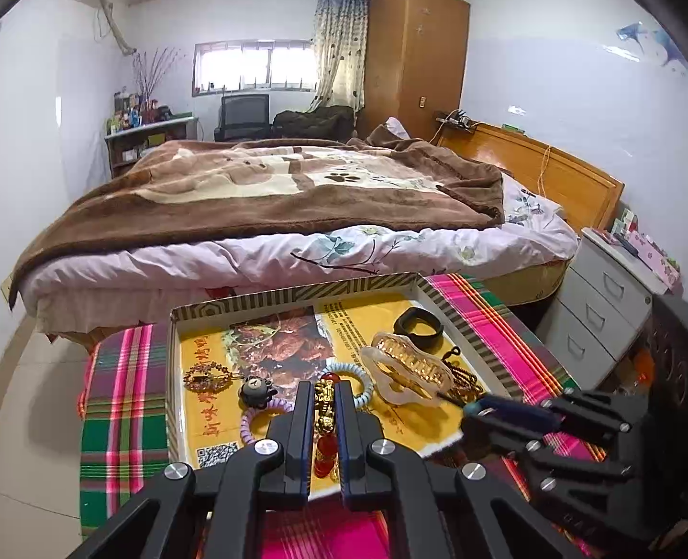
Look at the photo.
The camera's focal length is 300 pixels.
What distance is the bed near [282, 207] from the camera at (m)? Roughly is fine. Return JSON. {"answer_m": 0.76}
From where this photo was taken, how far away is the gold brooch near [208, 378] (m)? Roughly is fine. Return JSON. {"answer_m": 0.26}
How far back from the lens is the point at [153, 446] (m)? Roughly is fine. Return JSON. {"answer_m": 0.19}
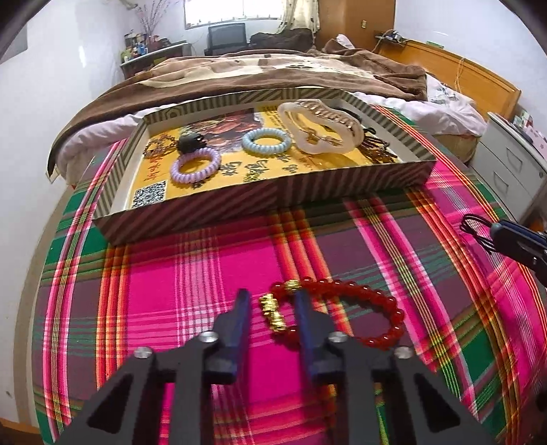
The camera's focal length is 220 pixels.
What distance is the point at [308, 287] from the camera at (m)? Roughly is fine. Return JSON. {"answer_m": 0.13}
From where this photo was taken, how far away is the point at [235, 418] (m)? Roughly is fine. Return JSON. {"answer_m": 0.08}
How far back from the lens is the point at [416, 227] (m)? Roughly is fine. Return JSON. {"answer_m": 0.16}
